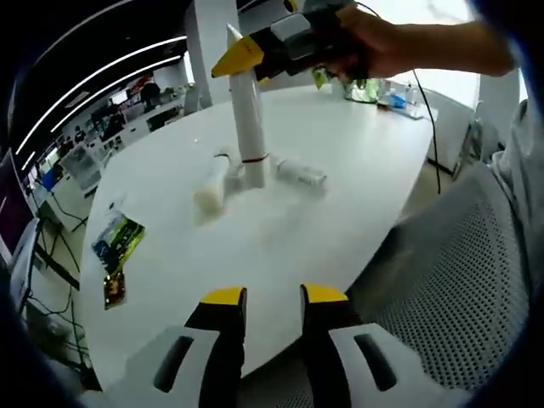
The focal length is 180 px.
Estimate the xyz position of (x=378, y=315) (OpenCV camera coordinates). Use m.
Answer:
(0.104, 0.112, 0.133)

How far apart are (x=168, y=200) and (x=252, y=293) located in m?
0.26

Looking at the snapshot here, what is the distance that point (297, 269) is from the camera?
19.5 centimetres

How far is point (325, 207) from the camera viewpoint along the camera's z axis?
0.855ft

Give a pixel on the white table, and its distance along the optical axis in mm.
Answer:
[339,212], 250 mm

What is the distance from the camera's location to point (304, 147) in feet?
1.34

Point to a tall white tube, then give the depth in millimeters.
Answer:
[247,119], 160 millimeters

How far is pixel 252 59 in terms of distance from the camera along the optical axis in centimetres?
11.6

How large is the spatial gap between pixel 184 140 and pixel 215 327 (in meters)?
0.65

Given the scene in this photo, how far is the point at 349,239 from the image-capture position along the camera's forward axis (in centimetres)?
21.6

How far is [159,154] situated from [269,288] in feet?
1.91

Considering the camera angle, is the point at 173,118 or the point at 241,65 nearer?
the point at 241,65

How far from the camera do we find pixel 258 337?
0.14m

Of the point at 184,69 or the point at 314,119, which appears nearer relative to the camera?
the point at 314,119

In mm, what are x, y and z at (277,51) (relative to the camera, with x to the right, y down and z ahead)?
(2, -134, 116)

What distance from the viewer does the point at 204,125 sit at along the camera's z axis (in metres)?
0.67

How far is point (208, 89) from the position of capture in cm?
223.0

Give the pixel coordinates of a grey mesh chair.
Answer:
(463,280)

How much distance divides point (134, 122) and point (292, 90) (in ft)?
6.92

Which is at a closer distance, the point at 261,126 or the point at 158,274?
the point at 261,126
